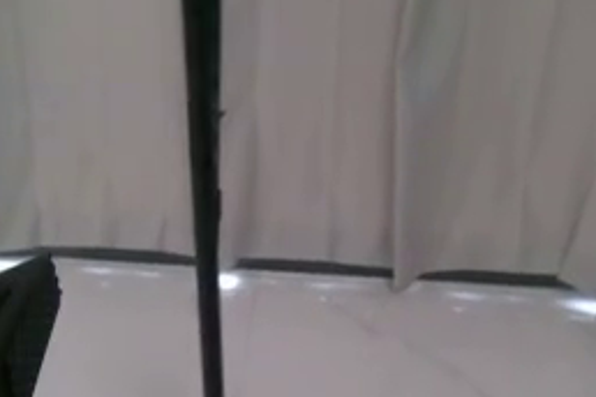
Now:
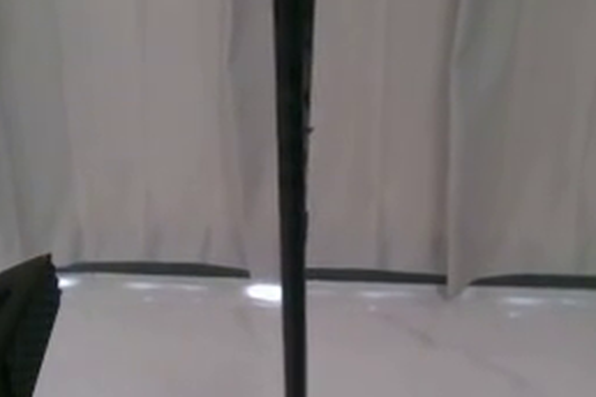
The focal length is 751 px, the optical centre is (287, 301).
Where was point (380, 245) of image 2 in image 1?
[330, 239]
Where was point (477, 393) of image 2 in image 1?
[411, 381]
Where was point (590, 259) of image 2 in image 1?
[533, 258]
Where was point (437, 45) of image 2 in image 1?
[386, 45]
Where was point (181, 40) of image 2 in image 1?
[139, 32]
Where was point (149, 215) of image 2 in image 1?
[107, 202]
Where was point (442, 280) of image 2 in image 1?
[389, 274]
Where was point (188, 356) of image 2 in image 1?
[136, 338]
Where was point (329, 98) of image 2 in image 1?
[281, 93]
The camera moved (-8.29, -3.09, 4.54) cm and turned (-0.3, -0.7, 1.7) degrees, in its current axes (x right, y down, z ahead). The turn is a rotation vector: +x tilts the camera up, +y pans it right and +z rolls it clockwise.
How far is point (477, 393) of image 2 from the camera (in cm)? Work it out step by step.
Same point in image 1: (411, 381)
Lens distortion: small
Without the rotation = (411, 381) rotated by (0.3, 0.7, -1.7) degrees = (423, 373)
Parallax in x = 423 − 477 = -54 px
Pixels from centre = 423 − 287 = 136 px
Depth = (focal length × move right − pixels from centre × move ahead) / parallax = (751 × (-8.29) − 136 × 4.54) / (-54) = (-6225.79 − 617.44) / (-54) = -6843.23 / (-54) = 126.7 cm
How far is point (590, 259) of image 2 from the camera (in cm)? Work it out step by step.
Same point in image 1: (533, 258)
Lens distortion: small
Without the rotation = (533, 258) rotated by (0.3, 0.7, -1.7) degrees = (542, 246)
Parallax in x = 542 − 590 = -48 px
Pixels from centre = 542 − 287 = 255 px
Depth = (focal length × move right − pixels from centre × move ahead) / parallax = (751 × (-8.29) − 255 × 4.54) / (-48) = (-6225.79 − 1157.7) / (-48) = -7383.49 / (-48) = 153.8 cm
